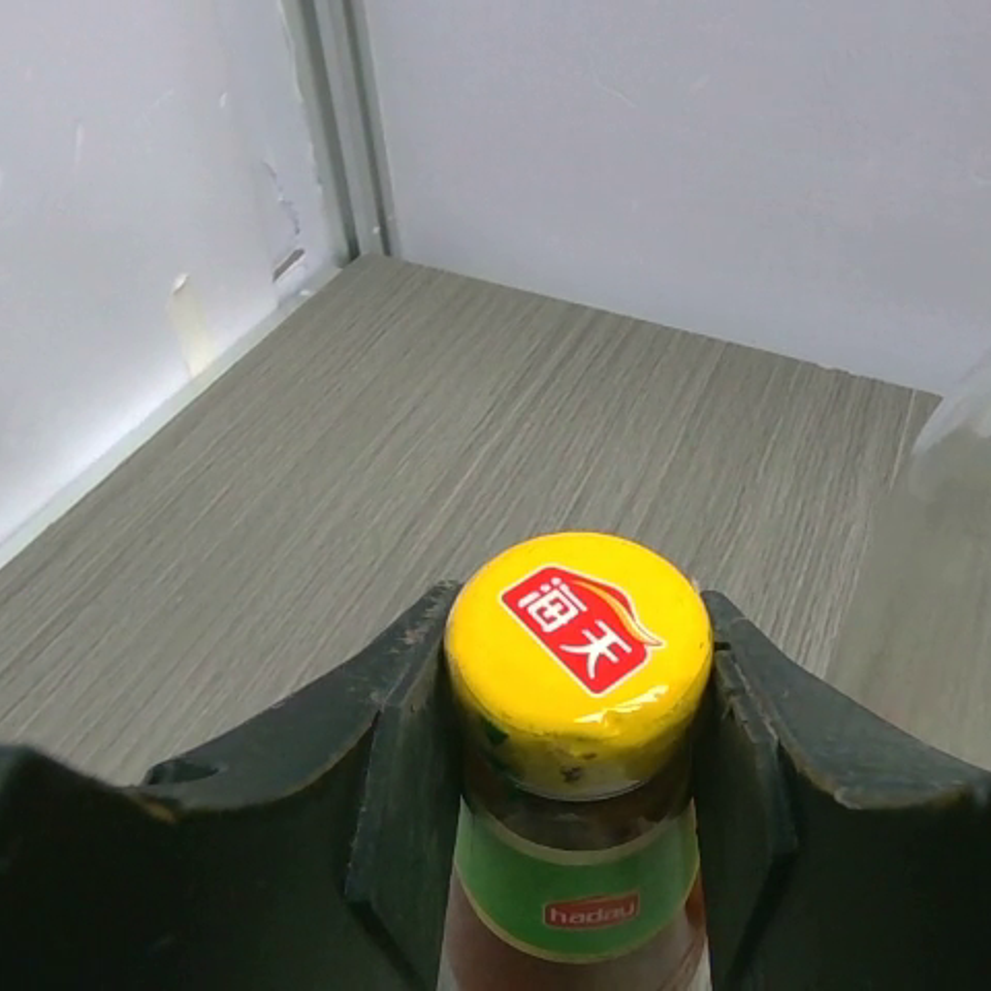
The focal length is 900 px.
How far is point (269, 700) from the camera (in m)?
0.316
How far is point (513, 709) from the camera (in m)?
0.100
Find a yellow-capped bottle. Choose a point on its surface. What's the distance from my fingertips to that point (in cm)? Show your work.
Where the fingertips would meet: pixel (574, 608), depth ~ 14.9 cm
Yellow-capped bottle: pixel (581, 628), depth ~ 10.6 cm
Forward = object depth - fingertip depth = 10.6 - 14.9 = -4.3 cm
Right of the fingertips ~ 0.1 cm
Down from the fingertips ~ -0.3 cm
Total distance = sqrt(forward**2 + right**2 + down**2) = sqrt((-4.3)**2 + 0.1**2 + (-0.3)**2) = 4.3 cm
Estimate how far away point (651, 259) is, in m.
0.498
